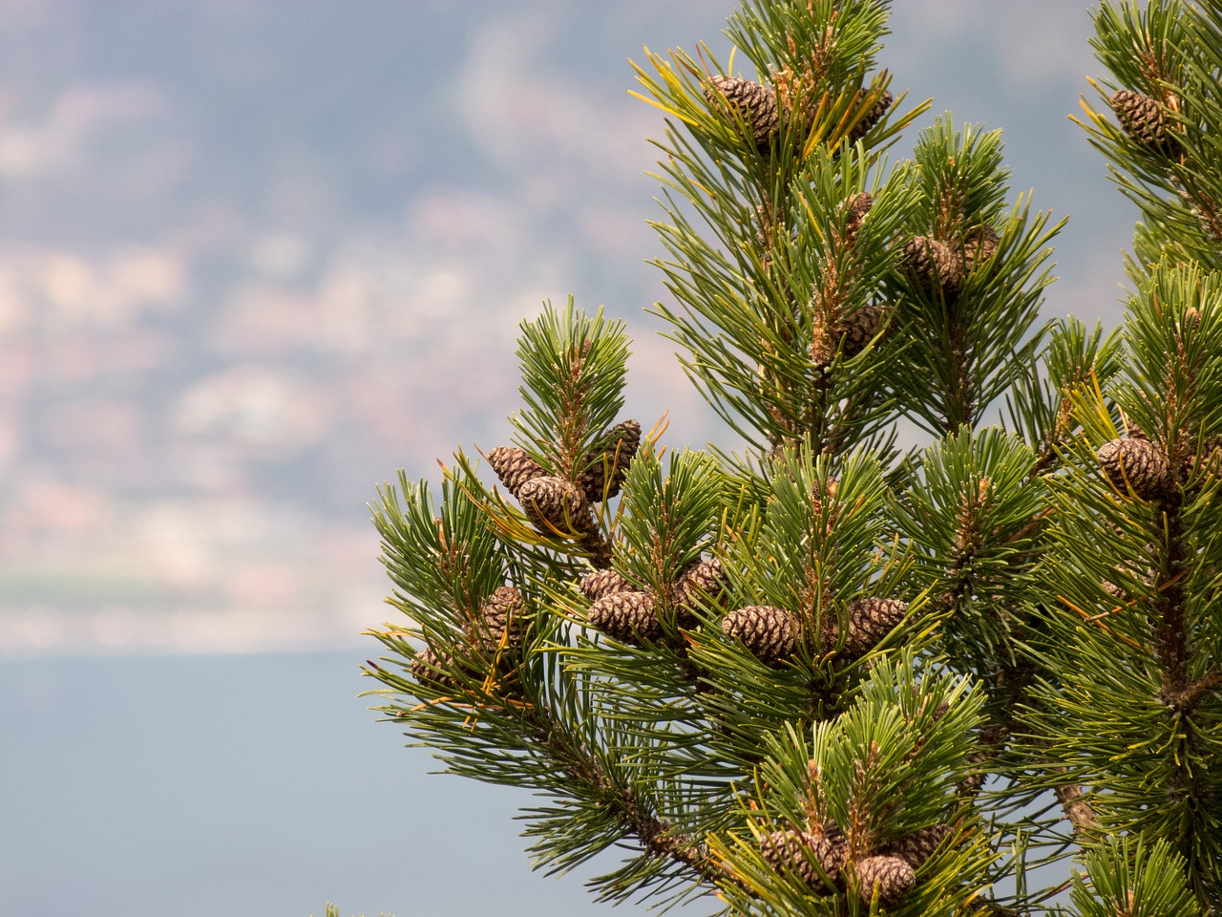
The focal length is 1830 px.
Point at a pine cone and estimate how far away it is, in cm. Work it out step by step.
Pixel: (803, 856)
Edges: (760, 842), (840, 868)
Span in pixels = sqrt((840 - 760)**2 + (868 - 842)**2) = 84 px
Real span ~ 3.6 cm
Depth = focal length * real span / span in pixels = 1830 * 3.6 / 84 = 78.4 cm
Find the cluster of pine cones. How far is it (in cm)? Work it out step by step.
Pixel: (792, 632)
Edges: (728, 634), (902, 618)
Span in pixels = sqrt((902 - 728)**2 + (634 - 618)**2) = 175 px
Real span ~ 8.4 cm
Depth = focal length * real span / span in pixels = 1830 * 8.4 / 175 = 87.8 cm
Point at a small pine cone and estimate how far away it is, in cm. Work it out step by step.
Pixel: (611, 459)
Edges: (589, 501), (632, 420)
Span in pixels = sqrt((632 - 589)**2 + (501 - 420)**2) = 92 px
Real span ~ 5.0 cm
Depth = focal length * real span / span in pixels = 1830 * 5.0 / 92 = 99.5 cm
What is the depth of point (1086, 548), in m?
0.922
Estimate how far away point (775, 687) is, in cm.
90.1
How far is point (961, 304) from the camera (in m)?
1.119
